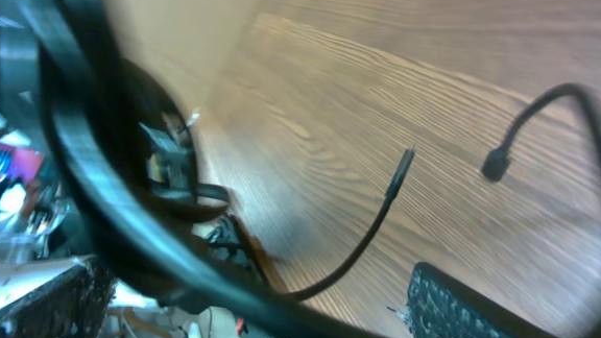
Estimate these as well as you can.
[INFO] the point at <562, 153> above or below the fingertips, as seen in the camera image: above
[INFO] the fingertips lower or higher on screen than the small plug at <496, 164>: lower
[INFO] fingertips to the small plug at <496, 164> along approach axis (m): 0.219
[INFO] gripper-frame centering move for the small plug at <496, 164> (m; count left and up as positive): (-0.220, -0.072)
